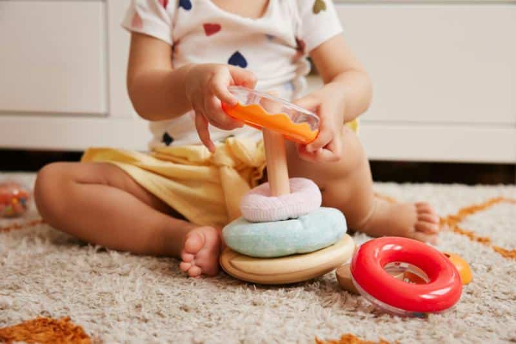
(1) Where along the depth axis is the pink ring at (281,203), counting from the camera? Round it.
Solution: 0.85 m.
(2) Tell me how far into the scene the wooden peg at (276,163) sits, measured from the camera. Round it.
Solution: 0.87 m.
(3) Would the orange toy piece at (273,114) be more than 1 m from the camera in this shot? (yes/no)
Solution: No.
(4) Estimate, in the real 3D scene, the distance from the pink ring at (281,203) to the point at (128,215). Round it.
Solution: 0.23 m.
(5) What's the straight distance from the red ring at (400,289) over to the yellow skirt at (195,175)? Round it.
Solution: 0.35 m.
(6) Say which is more distant from the camera: the red ring at (400,289) or the point at (128,215).
Solution: The point at (128,215).
(7) Which is closer: the point at (317,233), the yellow skirt at (195,175)?
Solution: The point at (317,233).
